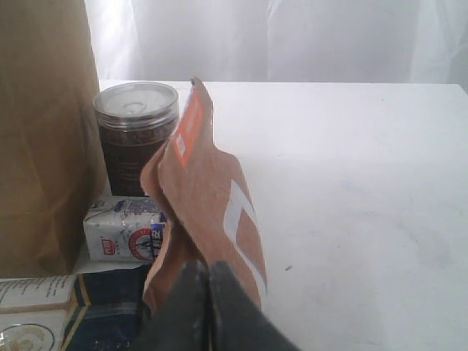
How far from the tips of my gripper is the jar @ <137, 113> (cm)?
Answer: Around 24.9cm to the jar @ <137, 113>.
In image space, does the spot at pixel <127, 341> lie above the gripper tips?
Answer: No.
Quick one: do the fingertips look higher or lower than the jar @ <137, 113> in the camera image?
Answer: The fingertips are lower in the camera image.
